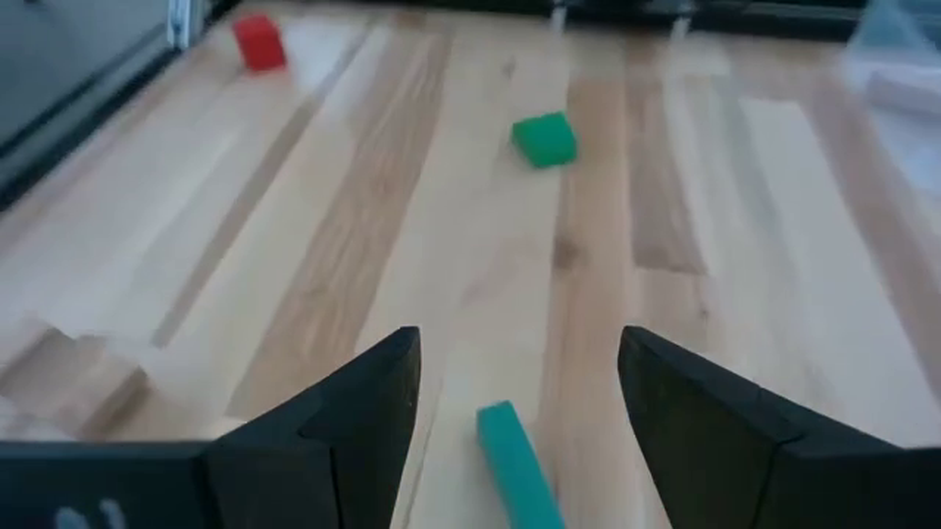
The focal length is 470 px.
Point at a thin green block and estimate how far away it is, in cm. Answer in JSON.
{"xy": [527, 498], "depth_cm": 16.2}
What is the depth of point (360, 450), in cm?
6.7
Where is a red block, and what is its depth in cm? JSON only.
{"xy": [256, 30], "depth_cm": 36.3}
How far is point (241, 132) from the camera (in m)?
0.328
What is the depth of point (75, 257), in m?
0.256
